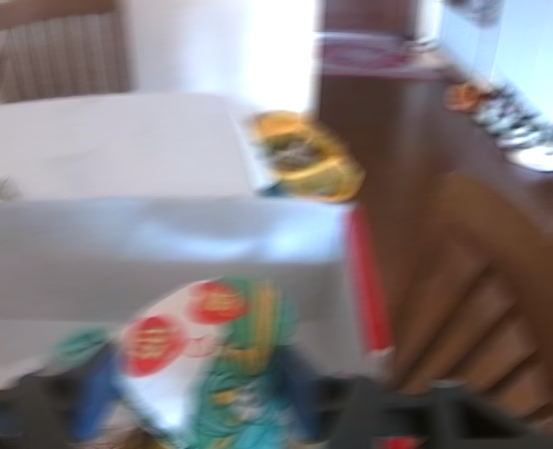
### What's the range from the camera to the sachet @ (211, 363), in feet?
0.4 feet.

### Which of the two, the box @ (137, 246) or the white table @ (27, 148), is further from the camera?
The white table.

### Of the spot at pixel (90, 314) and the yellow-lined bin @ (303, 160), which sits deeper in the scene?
The yellow-lined bin @ (303, 160).

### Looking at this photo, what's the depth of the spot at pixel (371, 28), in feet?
9.4 feet.

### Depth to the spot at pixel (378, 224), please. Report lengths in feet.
5.2 feet.

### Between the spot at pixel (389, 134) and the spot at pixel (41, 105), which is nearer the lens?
The spot at pixel (41, 105).

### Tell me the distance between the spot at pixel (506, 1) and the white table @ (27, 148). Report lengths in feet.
7.6 feet.

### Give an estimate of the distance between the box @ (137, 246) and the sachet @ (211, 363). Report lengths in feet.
0.5 feet.

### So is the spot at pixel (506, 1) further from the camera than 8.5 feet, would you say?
No.

